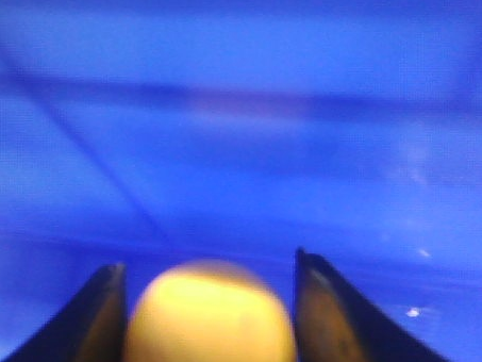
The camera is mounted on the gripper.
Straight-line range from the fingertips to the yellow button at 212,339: 1.6 centimetres.
